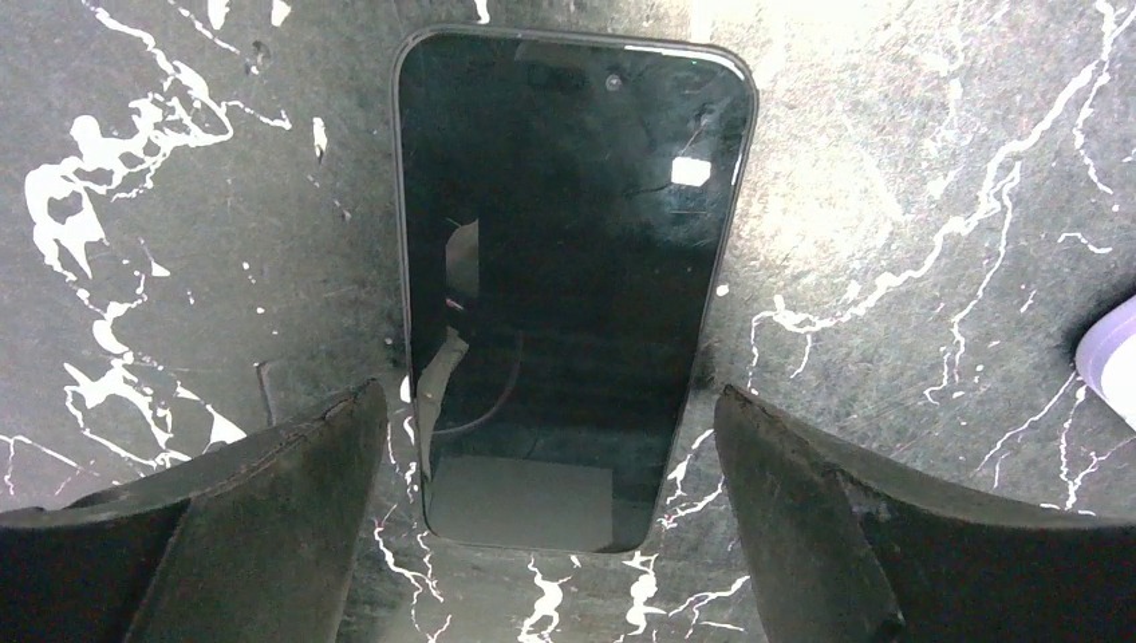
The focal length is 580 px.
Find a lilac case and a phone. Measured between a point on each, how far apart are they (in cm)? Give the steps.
Lilac case: at (1105, 348), depth ≈ 13.9 cm
Phone: at (574, 134), depth ≈ 11.5 cm
Offset across the image ≈ 13.7 cm
Depth offset = 13.9 − 11.5 = 2.4 cm
Distance = √(offset across the image² + depth offset²) = √(13.7² + 2.4²) = 13.9 cm
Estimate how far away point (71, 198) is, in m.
0.132
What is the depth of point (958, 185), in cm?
12.7
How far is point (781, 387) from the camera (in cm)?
15.6
